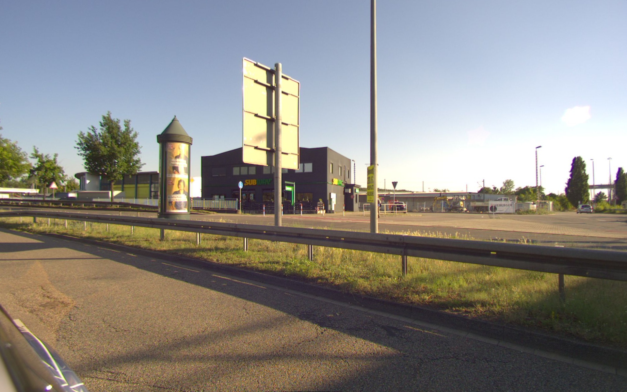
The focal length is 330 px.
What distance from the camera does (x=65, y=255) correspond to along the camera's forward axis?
28.8ft

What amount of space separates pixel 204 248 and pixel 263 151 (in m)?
3.39

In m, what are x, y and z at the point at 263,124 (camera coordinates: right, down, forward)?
(-1.39, -2.10, 10.07)

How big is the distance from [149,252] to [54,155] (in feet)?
140

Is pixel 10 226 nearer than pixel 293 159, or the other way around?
pixel 293 159

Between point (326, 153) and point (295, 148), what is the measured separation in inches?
1026

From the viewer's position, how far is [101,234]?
40.1 ft

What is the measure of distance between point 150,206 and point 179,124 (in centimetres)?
2284

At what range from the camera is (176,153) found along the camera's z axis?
16243 mm

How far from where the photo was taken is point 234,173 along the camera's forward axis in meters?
41.8

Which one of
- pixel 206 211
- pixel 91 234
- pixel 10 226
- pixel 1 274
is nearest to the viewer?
pixel 1 274

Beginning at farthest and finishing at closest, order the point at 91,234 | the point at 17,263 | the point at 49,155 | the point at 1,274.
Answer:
the point at 49,155 → the point at 91,234 → the point at 17,263 → the point at 1,274

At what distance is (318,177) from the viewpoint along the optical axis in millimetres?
37172

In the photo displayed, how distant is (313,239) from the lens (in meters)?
5.92

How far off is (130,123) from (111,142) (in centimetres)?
276

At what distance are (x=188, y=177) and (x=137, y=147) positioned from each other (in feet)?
76.3

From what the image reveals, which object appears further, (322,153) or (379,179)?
(322,153)

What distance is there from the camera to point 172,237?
11060mm

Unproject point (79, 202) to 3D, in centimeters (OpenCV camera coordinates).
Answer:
(-2579, 86, 3659)

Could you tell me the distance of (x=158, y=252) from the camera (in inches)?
328

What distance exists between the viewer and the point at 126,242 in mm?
10236

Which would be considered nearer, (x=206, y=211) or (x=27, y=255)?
(x=27, y=255)

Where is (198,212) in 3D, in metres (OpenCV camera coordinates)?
(-11.09, 1.67, 32.65)
